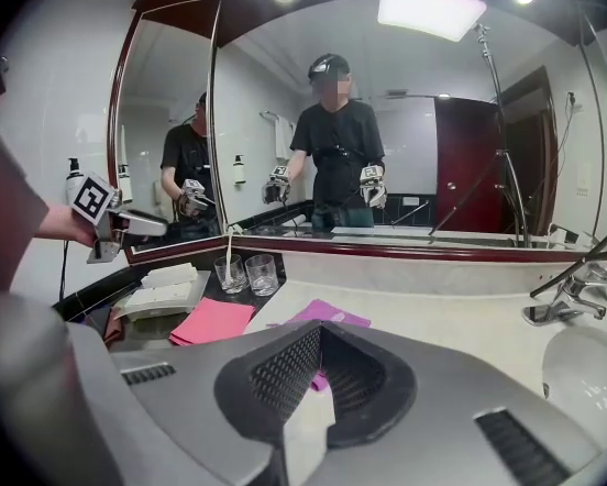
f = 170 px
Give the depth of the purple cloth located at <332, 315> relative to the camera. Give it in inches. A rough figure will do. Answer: Roughly 13 in.
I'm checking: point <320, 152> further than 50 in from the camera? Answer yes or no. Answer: No.
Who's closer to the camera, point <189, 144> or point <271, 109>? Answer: Point <189, 144>.
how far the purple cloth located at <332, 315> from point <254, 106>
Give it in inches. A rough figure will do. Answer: Roughly 53 in.
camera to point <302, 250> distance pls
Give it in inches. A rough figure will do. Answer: Roughly 17 in.
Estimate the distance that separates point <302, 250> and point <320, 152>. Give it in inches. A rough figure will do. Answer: Roughly 28 in.
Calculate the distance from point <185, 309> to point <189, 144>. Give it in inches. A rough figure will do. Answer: Roughly 38 in.
